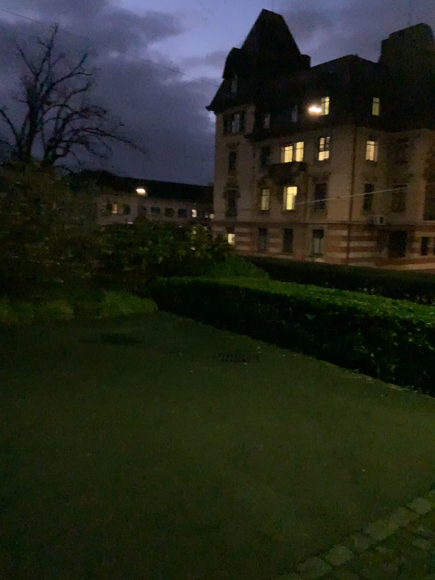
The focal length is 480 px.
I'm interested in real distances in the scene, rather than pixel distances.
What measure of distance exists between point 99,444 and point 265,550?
5.02 ft

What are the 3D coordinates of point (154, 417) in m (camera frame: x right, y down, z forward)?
(-0.52, 1.11, 4.03)

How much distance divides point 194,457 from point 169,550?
99cm

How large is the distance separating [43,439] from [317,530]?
2022mm

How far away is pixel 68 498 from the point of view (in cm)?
276

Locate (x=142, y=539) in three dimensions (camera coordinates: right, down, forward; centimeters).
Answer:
(-37, 128, 243)

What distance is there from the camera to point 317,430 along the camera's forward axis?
153 inches

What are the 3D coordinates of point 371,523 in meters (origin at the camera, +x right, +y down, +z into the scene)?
(0.85, 1.31, 2.64)

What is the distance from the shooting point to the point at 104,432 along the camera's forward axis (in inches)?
144

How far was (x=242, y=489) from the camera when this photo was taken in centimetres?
294

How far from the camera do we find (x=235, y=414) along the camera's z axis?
13.7 feet

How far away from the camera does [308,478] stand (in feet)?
10.2

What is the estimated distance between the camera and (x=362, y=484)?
10.0ft

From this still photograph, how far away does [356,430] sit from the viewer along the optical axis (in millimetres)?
3914

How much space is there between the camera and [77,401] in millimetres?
4297
